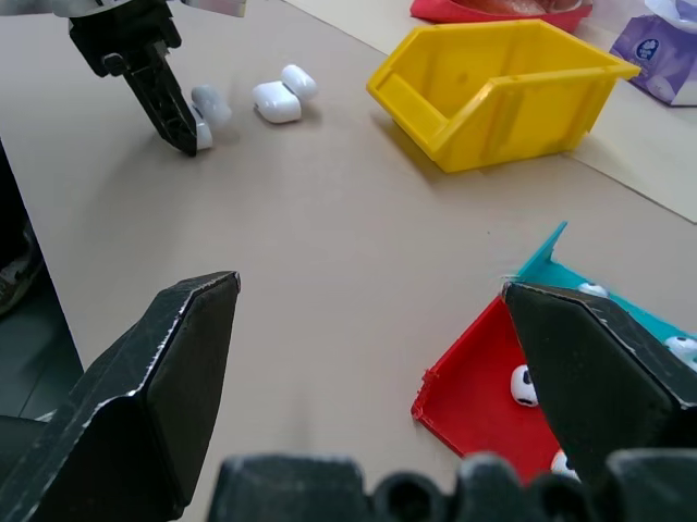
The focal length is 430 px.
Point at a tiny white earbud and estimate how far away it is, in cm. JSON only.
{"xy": [524, 394], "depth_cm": 19.2}
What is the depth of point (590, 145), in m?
0.393
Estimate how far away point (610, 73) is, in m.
0.323
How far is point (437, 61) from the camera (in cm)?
37.6
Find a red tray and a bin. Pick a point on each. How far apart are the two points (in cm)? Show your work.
Red tray: pixel (465, 405), depth: about 19.6 cm
Bin: pixel (490, 92), depth: about 28.7 cm
Offset across the image: about 18.4 cm
Depth offset = 28.7 - 19.6 = 9.1 cm
Straight-line distance = sqrt(offset across the image^2 + depth offset^2) = sqrt(18.4^2 + 9.1^2) = 20.5 cm
